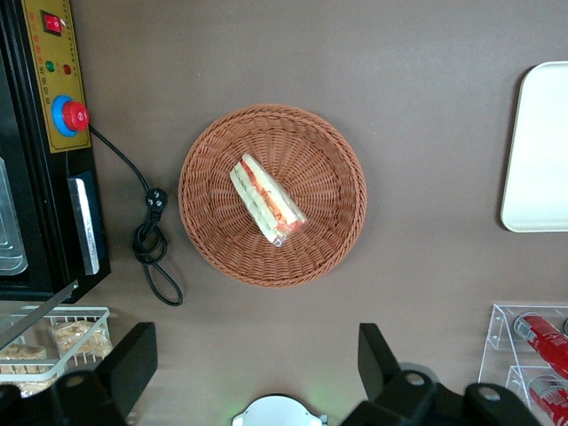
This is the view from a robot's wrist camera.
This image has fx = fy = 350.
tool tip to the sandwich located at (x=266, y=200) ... 34.1 centimeters
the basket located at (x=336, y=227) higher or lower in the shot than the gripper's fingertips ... higher
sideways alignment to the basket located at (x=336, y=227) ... right 9.8 centimeters
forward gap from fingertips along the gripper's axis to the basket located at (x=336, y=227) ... 41.1 centimeters
